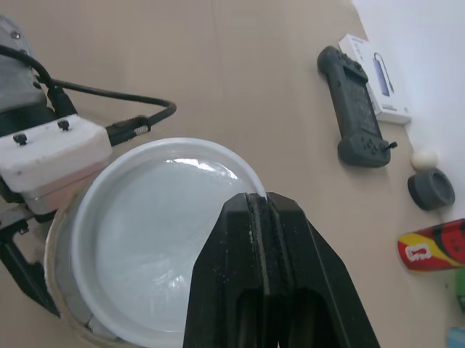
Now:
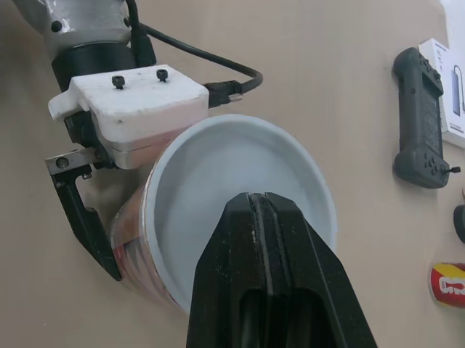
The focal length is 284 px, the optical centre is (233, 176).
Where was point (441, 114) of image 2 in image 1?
[371, 99]
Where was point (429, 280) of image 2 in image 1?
[397, 252]
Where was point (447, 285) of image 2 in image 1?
[413, 253]
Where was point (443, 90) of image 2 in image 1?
[367, 77]
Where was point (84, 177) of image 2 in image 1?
[21, 232]
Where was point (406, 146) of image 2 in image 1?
[345, 134]
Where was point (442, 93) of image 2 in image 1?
[366, 80]
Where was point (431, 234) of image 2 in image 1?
[389, 209]
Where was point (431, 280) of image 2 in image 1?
[399, 252]
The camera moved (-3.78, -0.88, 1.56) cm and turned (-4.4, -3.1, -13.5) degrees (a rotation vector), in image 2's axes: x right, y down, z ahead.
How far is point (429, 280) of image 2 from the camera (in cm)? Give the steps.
In image 1: (397, 252)
Lens distortion: small
Corrected for the turn = (397, 252) rotated by (4.4, 3.1, 13.5) degrees = (394, 269)
Disparity in x = 394 - 429 = -35 px
Pixels from centre = 394 - 233 = 161 px
Depth = (focal length · move right - pixels from centre · move ahead) / disparity = (284 · (-3.78) - 161 · 1.56) / (-35) = (-1073.52 - 251.16) / (-35) = -1324.68 / (-35) = 37.8 cm
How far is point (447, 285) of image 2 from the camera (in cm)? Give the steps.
In image 1: (413, 253)
Lens distortion: small
Corrected for the turn = (413, 253) rotated by (4.4, 3.1, 13.5) degrees = (410, 274)
Disparity in x = 410 - 447 = -37 px
Pixels from centre = 410 - 233 = 177 px
Depth = (focal length · move right - pixels from centre · move ahead) / disparity = (284 · (-3.78) - 177 · 1.56) / (-37) = (-1073.52 - 276.12) / (-37) = -1349.64 / (-37) = 36.5 cm
